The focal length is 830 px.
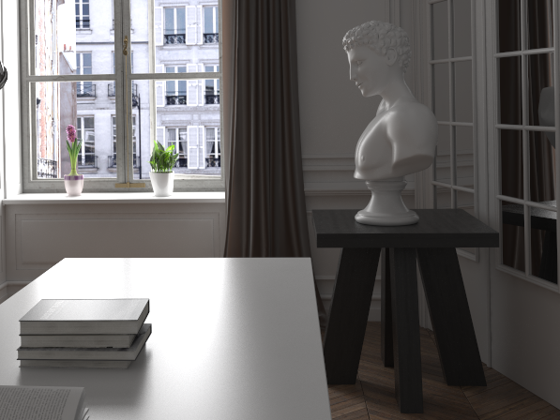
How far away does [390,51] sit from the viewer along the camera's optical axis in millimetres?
3693

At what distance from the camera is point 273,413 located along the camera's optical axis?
1.57 metres

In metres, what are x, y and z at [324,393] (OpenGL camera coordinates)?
(0.08, -0.35, -1.68)

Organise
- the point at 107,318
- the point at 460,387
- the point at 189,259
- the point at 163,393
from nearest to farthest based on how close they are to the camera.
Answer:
1. the point at 163,393
2. the point at 107,318
3. the point at 189,259
4. the point at 460,387

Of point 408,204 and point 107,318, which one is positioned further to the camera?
point 408,204

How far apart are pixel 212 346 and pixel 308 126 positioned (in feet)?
10.1

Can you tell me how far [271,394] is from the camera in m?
1.67

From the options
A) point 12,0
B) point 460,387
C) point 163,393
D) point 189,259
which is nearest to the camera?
point 163,393

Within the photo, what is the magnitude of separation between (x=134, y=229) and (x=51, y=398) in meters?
4.02

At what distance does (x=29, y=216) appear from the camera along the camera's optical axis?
5.38m

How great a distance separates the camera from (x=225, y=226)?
537 cm

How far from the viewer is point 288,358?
189 centimetres

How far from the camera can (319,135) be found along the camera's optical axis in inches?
194

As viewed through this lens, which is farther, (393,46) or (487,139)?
(487,139)

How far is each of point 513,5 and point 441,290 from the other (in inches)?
52.6

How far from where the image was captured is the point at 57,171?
841 cm

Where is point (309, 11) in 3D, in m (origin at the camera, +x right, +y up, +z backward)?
(0.18, 1.17, -4.83)

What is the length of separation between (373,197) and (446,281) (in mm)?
505

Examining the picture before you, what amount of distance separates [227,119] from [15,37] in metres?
1.74

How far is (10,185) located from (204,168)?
3.26 meters

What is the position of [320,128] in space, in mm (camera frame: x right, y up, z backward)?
(240, 481, -4928)

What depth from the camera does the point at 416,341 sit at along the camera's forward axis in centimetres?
366

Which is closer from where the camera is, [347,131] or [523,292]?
[523,292]
